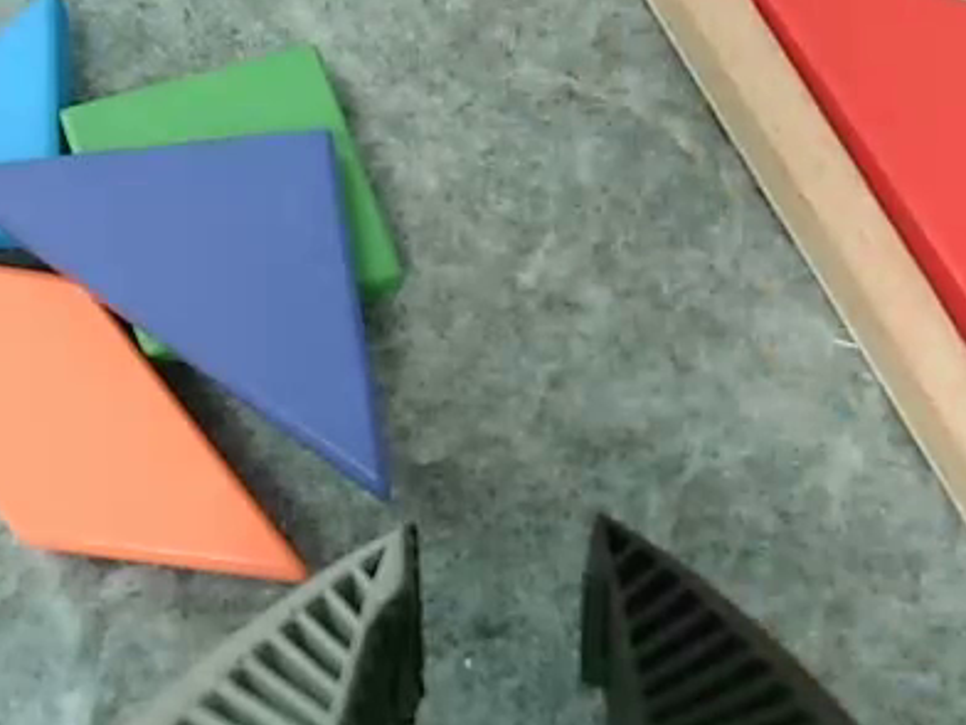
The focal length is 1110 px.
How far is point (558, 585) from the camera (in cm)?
14.1
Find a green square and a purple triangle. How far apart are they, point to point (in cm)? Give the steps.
Green square: pixel (272, 94), depth ≈ 14.3 cm
Purple triangle: pixel (215, 242), depth ≈ 13.2 cm
Difference across the image ≈ 2.1 cm
Depth difference = 14.3 - 13.2 = 1.1 cm
Total distance = sqrt(difference across the image^2 + depth difference^2) = sqrt(2.1^2 + 1.1^2) = 2.4 cm
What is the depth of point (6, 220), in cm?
13.0
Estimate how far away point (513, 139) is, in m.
0.152
